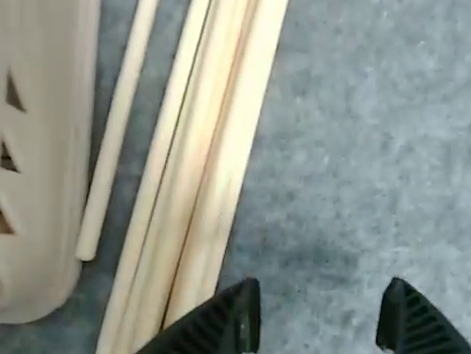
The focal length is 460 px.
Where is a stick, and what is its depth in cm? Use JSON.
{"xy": [203, 254], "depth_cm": 13.9}
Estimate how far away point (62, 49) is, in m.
0.136
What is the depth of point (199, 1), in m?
0.146
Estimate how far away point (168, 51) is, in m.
0.147
